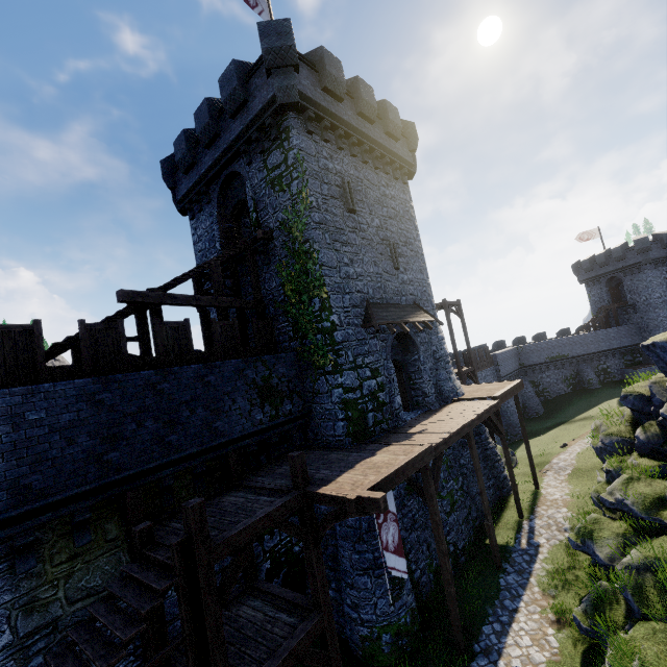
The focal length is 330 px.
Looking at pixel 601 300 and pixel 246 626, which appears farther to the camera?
pixel 601 300

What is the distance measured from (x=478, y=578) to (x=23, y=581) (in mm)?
13916

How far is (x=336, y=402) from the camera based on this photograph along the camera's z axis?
13.0m

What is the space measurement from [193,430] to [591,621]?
1228cm

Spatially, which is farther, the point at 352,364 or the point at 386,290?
the point at 386,290

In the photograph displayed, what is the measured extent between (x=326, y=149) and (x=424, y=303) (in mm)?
9551

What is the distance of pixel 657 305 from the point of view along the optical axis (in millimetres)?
40375

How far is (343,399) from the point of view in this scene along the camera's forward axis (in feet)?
42.2

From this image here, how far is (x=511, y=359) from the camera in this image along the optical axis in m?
39.6

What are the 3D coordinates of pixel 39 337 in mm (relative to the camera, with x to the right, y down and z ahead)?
(-7407, 92, 8391)

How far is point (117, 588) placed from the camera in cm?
668

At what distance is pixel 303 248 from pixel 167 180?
12055mm

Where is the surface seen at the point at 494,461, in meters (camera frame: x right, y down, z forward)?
(9.03, 7.16, 18.70)

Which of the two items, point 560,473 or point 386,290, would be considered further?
point 560,473

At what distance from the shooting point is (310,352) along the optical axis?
45.2 feet

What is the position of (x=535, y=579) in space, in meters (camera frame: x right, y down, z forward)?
(7.40, 9.05, 12.24)

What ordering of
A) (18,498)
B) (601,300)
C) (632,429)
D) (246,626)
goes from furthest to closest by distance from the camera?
(601,300) > (632,429) > (246,626) > (18,498)

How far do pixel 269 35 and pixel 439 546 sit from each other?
19.4 meters

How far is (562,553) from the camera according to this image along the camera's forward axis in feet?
43.5

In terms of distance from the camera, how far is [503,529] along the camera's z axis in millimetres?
15641

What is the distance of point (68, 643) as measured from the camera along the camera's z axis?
20.2 ft

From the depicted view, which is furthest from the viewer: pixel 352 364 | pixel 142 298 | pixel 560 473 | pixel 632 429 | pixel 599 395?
pixel 599 395

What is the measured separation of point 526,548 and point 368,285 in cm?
1309
